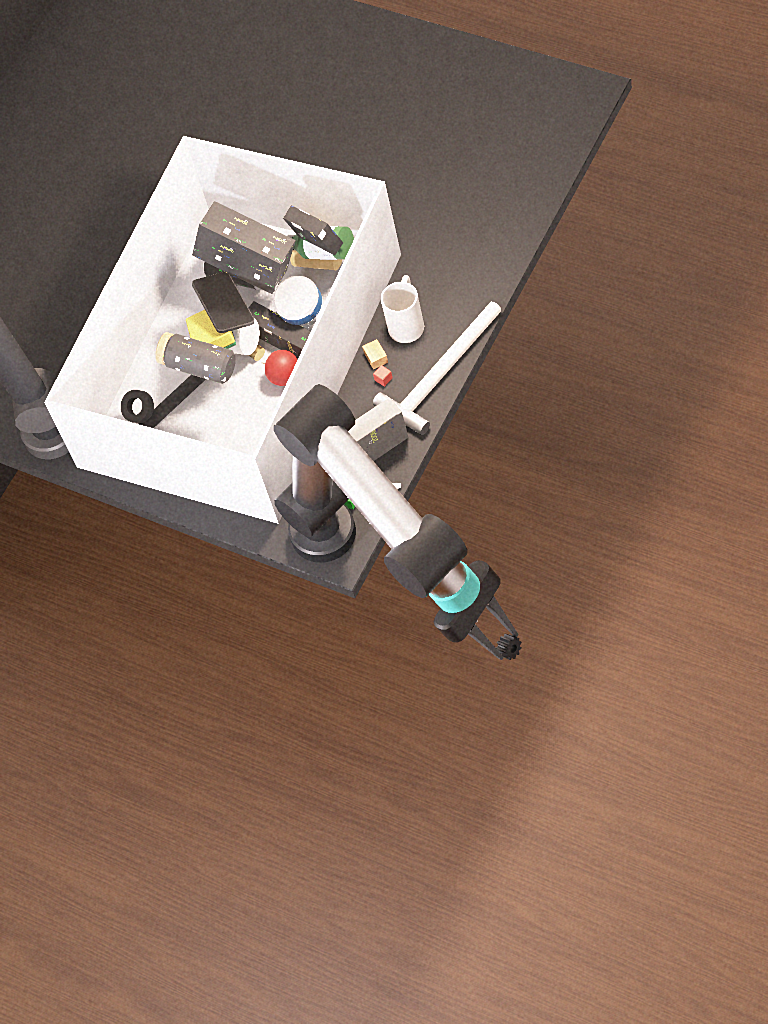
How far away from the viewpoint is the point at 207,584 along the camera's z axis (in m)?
4.946

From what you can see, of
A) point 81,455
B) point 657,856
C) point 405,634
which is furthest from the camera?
point 405,634

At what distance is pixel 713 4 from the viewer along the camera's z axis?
5557 millimetres

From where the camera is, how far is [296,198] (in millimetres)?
4170

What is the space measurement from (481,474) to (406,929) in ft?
3.449

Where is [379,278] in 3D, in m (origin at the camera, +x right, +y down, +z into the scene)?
(-0.008, -0.427, 4.133)

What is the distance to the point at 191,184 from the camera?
4216 millimetres

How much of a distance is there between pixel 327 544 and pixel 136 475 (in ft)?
1.259

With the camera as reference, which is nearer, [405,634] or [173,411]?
[173,411]

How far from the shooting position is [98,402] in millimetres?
4080

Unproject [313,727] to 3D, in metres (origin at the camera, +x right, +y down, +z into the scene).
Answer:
(-0.148, 0.452, 4.740)

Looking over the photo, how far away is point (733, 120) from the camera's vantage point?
5.372m

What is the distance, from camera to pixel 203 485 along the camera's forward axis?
3942 mm

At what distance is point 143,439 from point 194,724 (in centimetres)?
107.6

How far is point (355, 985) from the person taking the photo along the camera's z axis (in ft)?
14.600

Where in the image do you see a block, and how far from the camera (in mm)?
[375, 354], 4083 mm

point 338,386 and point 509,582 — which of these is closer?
point 338,386

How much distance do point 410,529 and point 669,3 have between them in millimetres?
2587

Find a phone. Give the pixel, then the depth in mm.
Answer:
(223,302), 4025 mm
